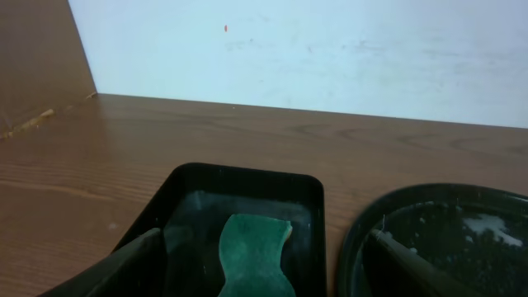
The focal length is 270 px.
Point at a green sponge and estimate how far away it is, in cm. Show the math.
Pixel: (256, 234)
Opposite edges: (219, 255), (280, 255)
Size in the image = 280 - 219 = 61 px
Real size ≈ 5.6 cm
Distance from the camera = focal length * real size / size in the image = 270 * 5.6 / 61 = 24.8 cm
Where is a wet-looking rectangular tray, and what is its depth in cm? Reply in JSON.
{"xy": [208, 192], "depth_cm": 36.2}
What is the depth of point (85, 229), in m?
0.306
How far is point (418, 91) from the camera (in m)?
0.552
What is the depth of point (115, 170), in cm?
40.6
